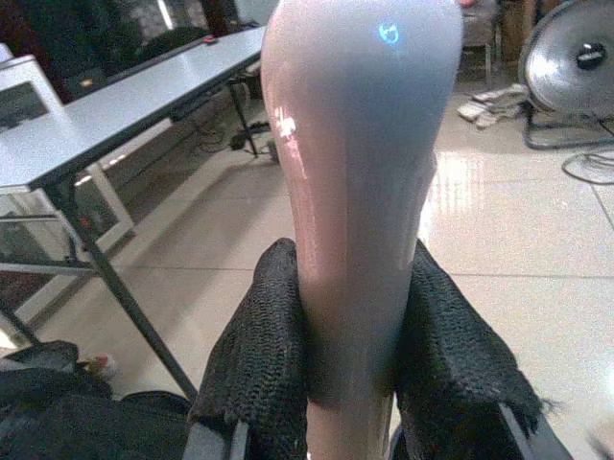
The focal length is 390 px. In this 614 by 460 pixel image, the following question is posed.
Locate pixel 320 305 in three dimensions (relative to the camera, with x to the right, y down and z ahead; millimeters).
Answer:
(2, 13, 66)

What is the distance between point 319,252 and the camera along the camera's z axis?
6.2cm

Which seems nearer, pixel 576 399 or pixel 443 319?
pixel 443 319

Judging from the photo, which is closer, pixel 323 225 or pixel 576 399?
pixel 323 225

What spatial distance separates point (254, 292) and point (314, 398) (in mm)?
26

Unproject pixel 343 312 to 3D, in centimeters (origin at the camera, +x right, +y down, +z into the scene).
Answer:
(0.6, 1.4, 6.5)

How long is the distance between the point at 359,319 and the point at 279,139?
0.104ft

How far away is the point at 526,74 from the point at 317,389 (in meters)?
1.783

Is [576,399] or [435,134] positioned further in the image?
[576,399]

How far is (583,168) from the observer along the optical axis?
4.561 ft

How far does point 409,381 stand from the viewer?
6.7 centimetres

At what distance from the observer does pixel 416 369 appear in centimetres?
6.4

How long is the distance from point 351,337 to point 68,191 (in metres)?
0.828

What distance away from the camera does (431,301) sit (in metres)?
0.069

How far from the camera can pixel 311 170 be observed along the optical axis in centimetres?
5.8

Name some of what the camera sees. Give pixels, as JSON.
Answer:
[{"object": "broom handle", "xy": [361, 172]}]

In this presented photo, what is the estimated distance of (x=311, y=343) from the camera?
72mm

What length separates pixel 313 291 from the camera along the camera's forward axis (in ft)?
0.218
